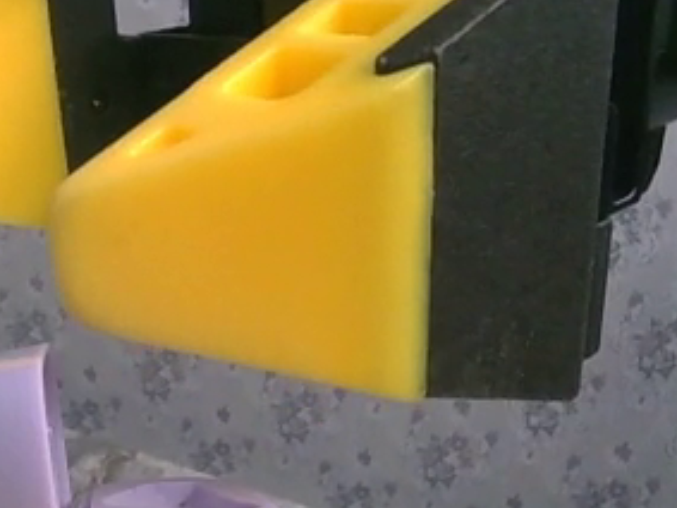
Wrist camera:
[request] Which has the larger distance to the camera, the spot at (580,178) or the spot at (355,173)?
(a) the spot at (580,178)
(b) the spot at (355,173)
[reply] a
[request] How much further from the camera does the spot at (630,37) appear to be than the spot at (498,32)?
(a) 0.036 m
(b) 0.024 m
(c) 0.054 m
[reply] a
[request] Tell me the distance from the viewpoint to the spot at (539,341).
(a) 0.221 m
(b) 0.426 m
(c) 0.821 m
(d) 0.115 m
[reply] d
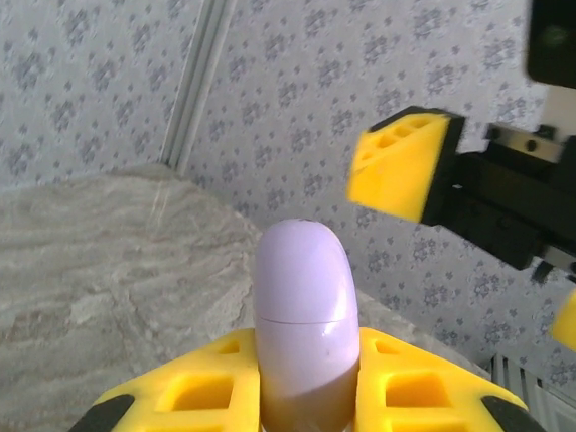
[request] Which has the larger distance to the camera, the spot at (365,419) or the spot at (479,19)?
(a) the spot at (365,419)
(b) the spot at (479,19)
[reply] b
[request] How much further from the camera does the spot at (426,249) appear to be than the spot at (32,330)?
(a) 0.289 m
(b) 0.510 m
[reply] a
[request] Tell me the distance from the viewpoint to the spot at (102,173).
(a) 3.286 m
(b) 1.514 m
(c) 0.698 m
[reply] c
